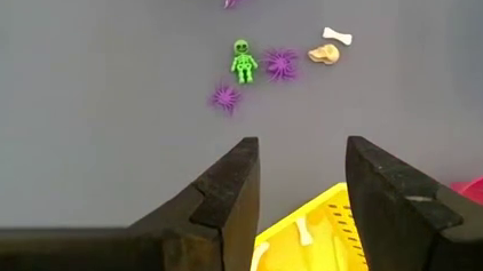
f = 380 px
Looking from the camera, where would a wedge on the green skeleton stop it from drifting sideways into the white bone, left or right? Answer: Right
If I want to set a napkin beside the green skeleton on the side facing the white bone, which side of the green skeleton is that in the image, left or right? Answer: Right
